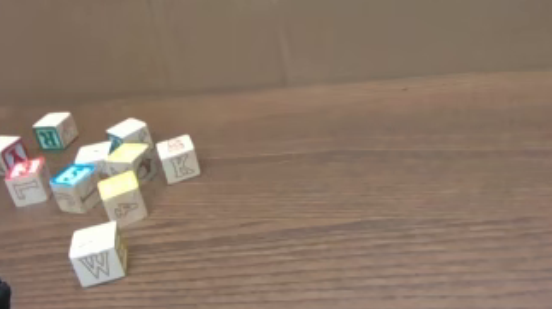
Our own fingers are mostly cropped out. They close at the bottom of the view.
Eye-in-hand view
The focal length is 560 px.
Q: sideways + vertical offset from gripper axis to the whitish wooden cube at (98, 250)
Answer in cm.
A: 14.1 centimeters to the left, 17.8 centimeters down
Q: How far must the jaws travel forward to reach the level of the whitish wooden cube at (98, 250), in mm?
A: 231 millimeters
